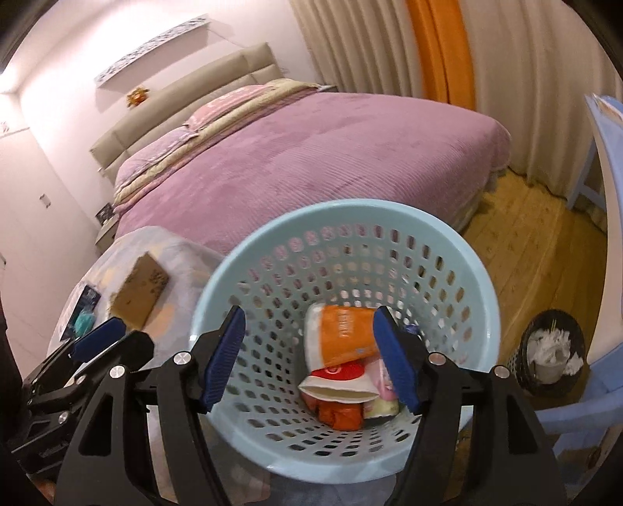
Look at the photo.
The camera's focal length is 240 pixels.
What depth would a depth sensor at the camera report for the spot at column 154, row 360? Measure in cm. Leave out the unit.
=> 19
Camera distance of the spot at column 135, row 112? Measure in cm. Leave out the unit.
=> 137
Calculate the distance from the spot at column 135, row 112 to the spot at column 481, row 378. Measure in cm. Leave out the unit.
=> 240
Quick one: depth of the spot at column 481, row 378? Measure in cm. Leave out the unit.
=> 6
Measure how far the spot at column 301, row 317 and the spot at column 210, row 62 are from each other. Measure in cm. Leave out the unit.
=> 246
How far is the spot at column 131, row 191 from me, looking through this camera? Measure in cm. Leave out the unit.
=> 123
